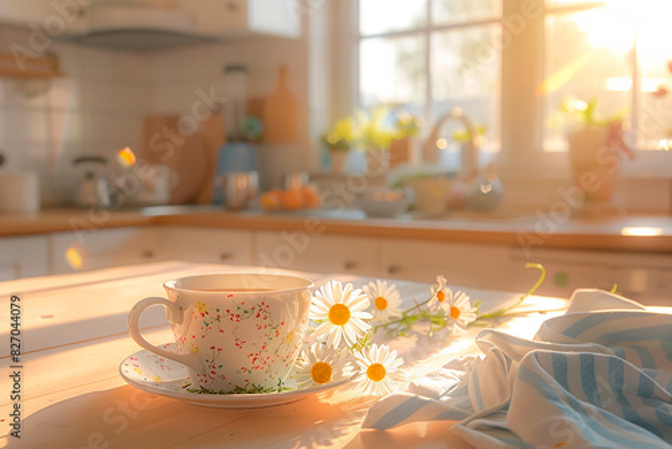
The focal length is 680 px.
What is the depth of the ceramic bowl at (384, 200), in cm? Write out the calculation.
Edges: (356, 202), (407, 202)
True span ≈ 16.4 cm
Span in the image = 407 - 356 = 51 px
Depth = focal length * true span / span in the image = 680 * 16.4 / 51 = 218.7 cm
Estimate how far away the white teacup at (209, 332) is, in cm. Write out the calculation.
Edges: (127, 327), (307, 327)
True span ≈ 12.3 cm
Span in the image = 307 - 127 = 180 px
Depth = focal length * true span / span in the image = 680 * 12.3 / 180 = 46.5 cm
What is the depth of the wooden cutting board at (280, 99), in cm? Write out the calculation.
Edges: (281, 64), (280, 142)
True span ≈ 33.4 cm
Span in the image = sqrt((281 - 280)^2 + (142 - 64)^2) = 78 px
Depth = focal length * true span / span in the image = 680 * 33.4 / 78 = 291.2 cm
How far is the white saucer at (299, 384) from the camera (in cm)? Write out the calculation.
Edges: (120, 363), (336, 387)
True span ≈ 15.0 cm
Span in the image = sqrt((336 - 120)^2 + (387 - 363)^2) = 217 px
Depth = focal length * true span / span in the image = 680 * 15.0 / 217 = 47.0 cm
